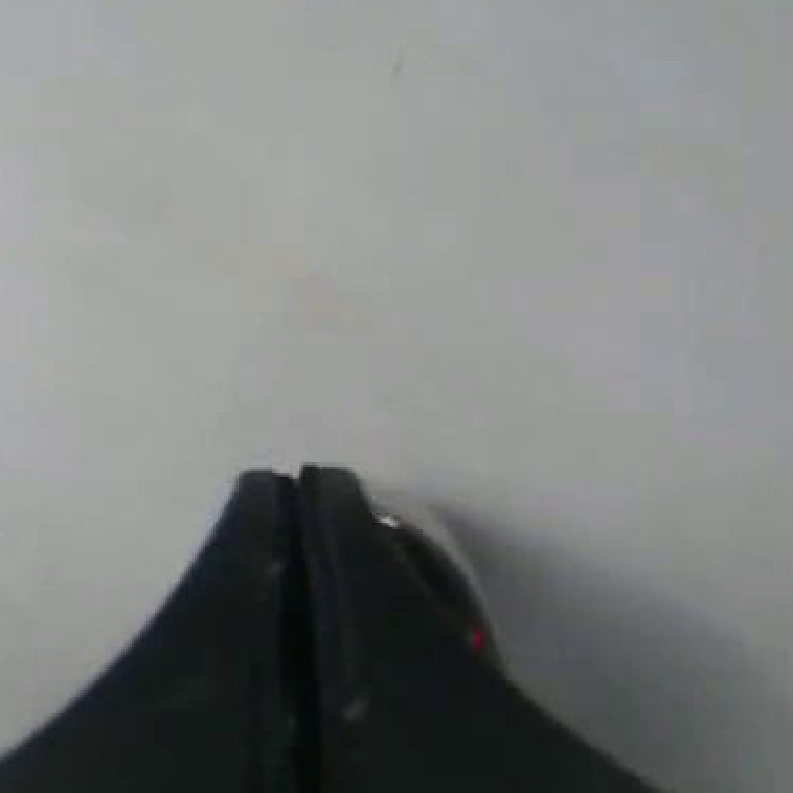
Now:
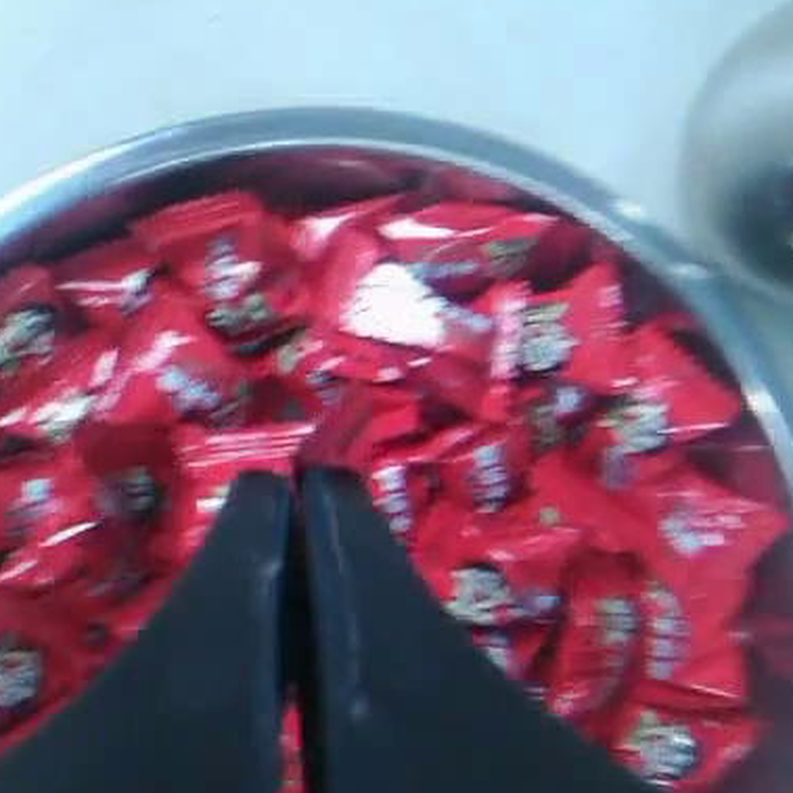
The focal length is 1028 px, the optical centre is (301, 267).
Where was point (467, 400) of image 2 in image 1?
out of view
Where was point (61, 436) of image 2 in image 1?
out of view
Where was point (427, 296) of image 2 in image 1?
out of view
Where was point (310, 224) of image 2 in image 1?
out of view
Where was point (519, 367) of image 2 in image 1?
out of view
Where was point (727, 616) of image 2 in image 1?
out of view
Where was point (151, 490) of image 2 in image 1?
out of view
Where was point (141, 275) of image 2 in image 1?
out of view
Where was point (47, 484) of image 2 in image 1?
out of view
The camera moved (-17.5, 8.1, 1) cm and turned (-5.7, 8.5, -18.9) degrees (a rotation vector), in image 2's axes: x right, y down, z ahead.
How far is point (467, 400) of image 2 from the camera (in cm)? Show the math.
In image 1: out of view, so can't triangulate
Depth ~ 21.9 cm
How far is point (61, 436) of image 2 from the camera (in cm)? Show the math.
In image 1: out of view, so can't triangulate
Depth ~ 21.0 cm
